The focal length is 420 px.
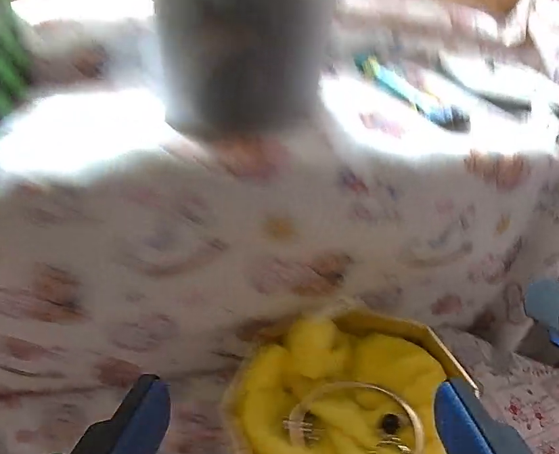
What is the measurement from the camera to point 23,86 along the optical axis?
0.606 feet

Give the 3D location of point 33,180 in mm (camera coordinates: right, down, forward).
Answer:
(-92, -20, 136)

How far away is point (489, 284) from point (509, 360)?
67 millimetres

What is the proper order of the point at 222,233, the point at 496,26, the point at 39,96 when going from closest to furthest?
the point at 222,233, the point at 39,96, the point at 496,26

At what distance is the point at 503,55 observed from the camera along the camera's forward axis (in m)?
0.264

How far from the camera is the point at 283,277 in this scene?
0.199 meters

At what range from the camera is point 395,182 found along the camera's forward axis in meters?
0.169

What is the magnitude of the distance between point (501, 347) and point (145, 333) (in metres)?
0.248

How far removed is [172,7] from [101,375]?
0.625 ft

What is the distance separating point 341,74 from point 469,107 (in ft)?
0.245

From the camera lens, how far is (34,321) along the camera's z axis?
0.171 metres

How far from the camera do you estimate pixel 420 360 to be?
205 millimetres

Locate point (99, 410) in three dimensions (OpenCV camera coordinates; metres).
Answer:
(-0.105, 0.103, 0.207)

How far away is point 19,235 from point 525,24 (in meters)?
0.358

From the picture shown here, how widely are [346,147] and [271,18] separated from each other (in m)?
0.060

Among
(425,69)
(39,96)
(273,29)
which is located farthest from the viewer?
(425,69)

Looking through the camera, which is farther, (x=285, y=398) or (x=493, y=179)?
(x=285, y=398)

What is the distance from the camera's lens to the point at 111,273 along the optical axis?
16.7cm

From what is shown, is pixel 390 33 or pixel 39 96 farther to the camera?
pixel 390 33

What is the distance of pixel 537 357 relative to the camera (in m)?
0.331

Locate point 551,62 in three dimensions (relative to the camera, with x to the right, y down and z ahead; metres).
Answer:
(0.203, -0.132, 0.251)

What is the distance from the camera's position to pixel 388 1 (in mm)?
237

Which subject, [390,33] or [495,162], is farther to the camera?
[390,33]
